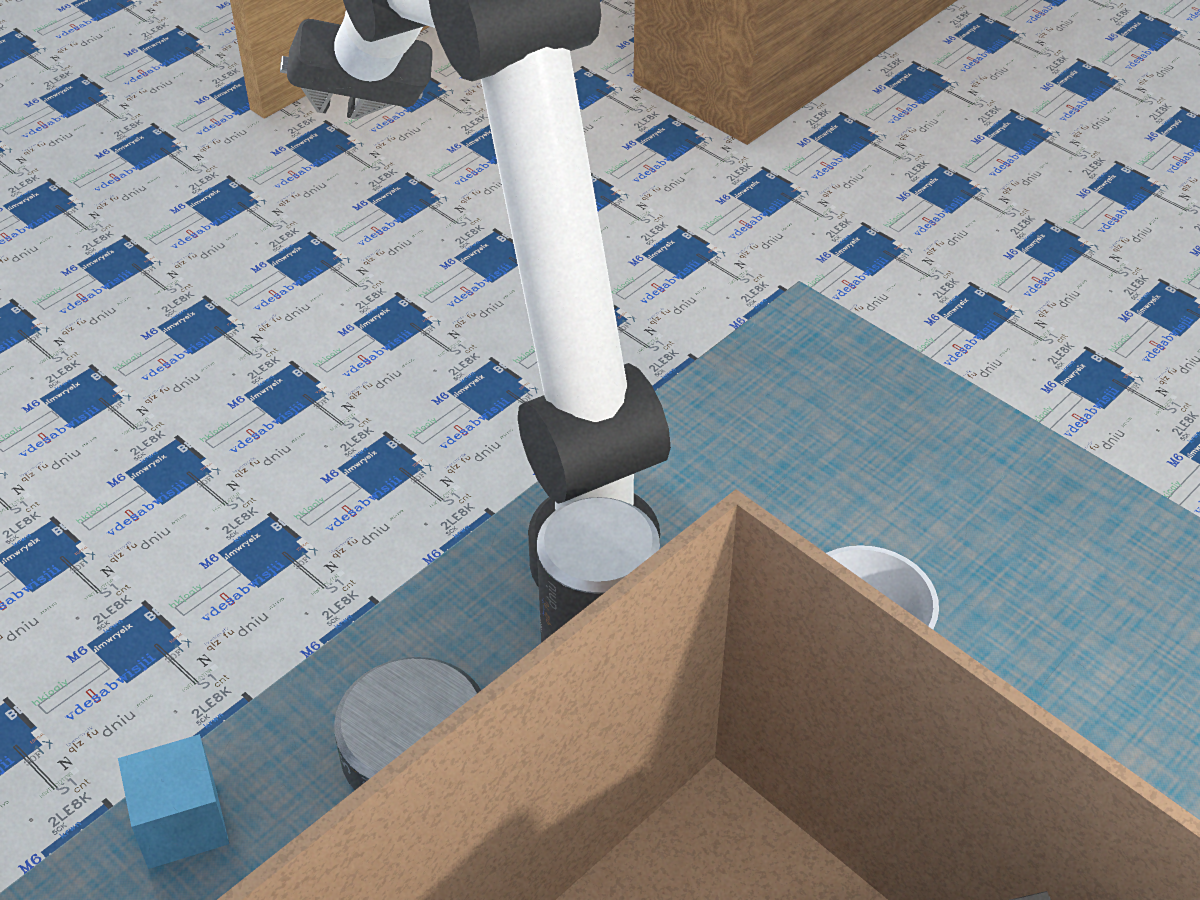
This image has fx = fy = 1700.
Euclidean the block at (x=172, y=801)–the spot at pixel (x=582, y=162):
39.5 centimetres
range the spot at pixel (x=1169, y=215) to the spot at pixel (x=486, y=468):
99.2 centimetres
the spot at pixel (x=908, y=451) vs the block at (x=172, y=801) farther:
the spot at pixel (x=908, y=451)
3D distance between the spot at pixel (x=908, y=451) and the spot at pixel (x=974, y=756):
38.1 centimetres
nearer item, the spot at pixel (x=242, y=28) vs the spot at pixel (x=675, y=385):
the spot at pixel (x=675, y=385)
